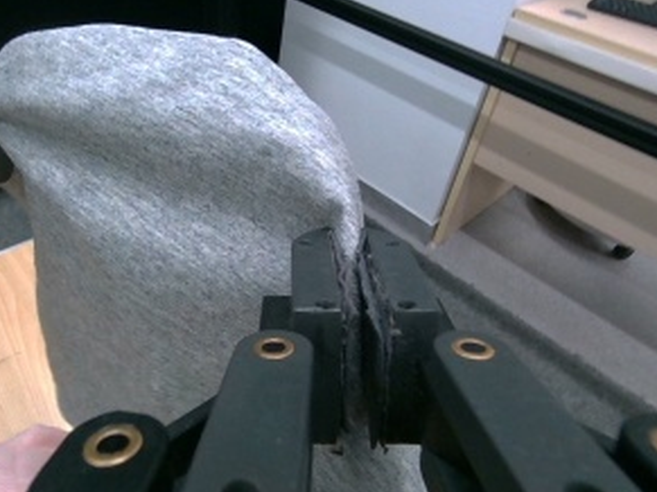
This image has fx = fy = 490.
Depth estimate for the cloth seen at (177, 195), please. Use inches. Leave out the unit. 5
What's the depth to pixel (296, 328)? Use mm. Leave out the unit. 79
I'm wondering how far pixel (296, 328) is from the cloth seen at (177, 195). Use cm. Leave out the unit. 6
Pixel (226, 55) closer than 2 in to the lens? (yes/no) No.
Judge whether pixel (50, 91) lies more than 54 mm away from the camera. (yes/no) Yes.
